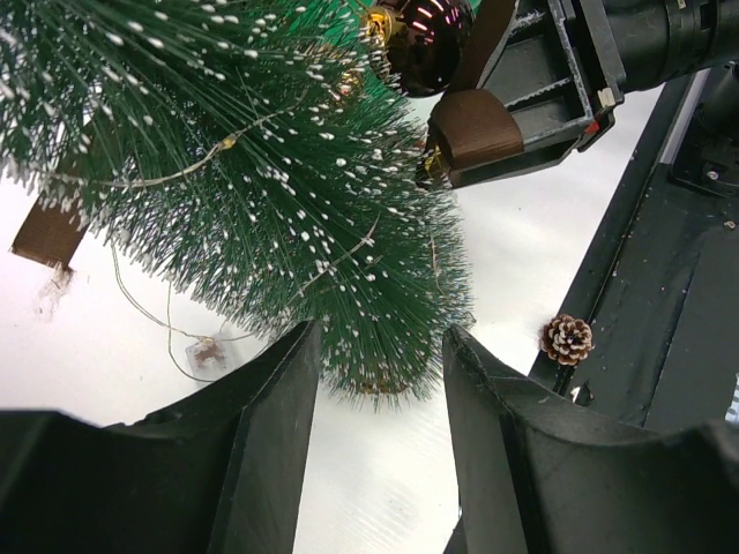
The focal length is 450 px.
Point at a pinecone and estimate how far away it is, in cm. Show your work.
Pixel: (566, 343)
Edges: (548, 357), (587, 323)
Apparent size = √((587 − 548)² + (357 − 323)²) = 52 px
True size ≈ 4.1 cm
Distance = focal length × true size / apparent size = 450 × 4.1 / 52 = 35.5 cm
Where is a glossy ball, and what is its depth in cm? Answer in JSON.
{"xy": [422, 35], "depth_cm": 14.0}
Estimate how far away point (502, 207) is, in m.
0.45
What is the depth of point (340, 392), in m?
0.36
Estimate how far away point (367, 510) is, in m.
0.32
